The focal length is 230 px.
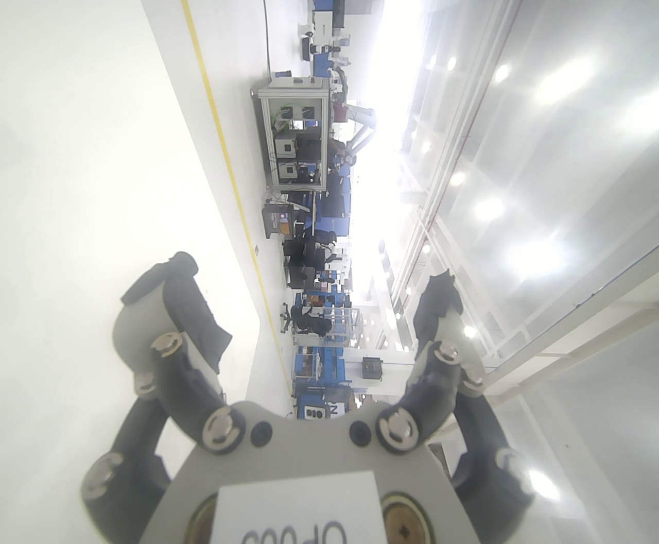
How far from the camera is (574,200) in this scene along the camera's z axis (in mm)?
4086

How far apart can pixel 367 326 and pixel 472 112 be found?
6.808 m

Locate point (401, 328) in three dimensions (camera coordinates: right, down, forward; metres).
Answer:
(2.952, 2.037, 8.035)

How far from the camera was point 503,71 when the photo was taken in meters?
5.241

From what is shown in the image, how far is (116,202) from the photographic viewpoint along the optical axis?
293 millimetres

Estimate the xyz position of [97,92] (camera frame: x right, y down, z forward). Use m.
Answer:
(-0.252, -0.204, 0.264)

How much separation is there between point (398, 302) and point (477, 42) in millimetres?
7317

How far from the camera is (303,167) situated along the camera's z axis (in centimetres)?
352.9

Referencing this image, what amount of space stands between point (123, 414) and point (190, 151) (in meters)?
0.448

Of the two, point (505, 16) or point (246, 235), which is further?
point (505, 16)

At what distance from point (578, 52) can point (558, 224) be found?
289.0 centimetres

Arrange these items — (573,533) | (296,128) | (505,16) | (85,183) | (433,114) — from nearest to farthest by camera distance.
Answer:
(85,183), (296,128), (573,533), (505,16), (433,114)

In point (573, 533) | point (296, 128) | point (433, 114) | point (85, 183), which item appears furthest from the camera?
point (433, 114)

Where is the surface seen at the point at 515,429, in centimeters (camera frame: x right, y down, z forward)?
(434.1, 348.8, 502.5)

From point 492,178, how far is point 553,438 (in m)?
5.608

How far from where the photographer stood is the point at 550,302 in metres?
4.629

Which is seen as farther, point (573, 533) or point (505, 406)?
point (505, 406)

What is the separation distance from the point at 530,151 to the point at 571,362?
4267 mm

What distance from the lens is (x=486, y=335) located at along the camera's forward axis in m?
5.903

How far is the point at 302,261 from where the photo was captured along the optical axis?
16.836ft

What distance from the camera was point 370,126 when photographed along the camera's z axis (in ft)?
10.911

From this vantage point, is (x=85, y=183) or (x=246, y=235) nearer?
(x=85, y=183)

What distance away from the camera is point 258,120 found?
2993 mm
